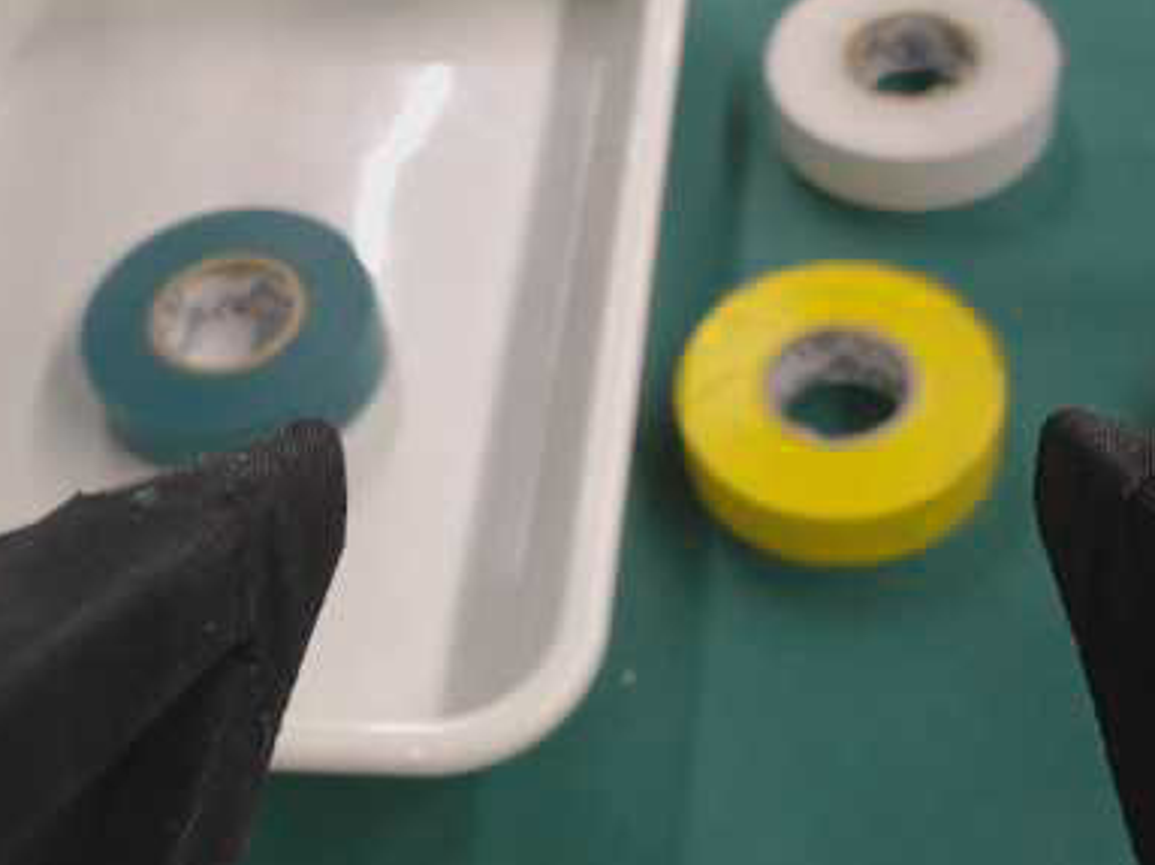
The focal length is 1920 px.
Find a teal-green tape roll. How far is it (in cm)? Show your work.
Location: (233, 327)
Endpoints: (85, 364), (372, 294)
Span in the image = √((372 - 85)² + (364 - 294)²) = 295 px
Real span ≈ 6.9 cm
Depth = focal length · real span / span in the image = 1920 · 6.9 / 295 = 44.9 cm
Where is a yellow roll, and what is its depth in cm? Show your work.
Location: (870, 495)
Endpoints: (677, 414), (1005, 414)
Span in the image = 1005 - 677 = 328 px
Real span ≈ 7.3 cm
Depth = focal length · real span / span in the image = 1920 · 7.3 / 328 = 42.7 cm
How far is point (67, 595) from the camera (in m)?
0.114
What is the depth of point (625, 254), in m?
0.434
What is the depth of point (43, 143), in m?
0.535
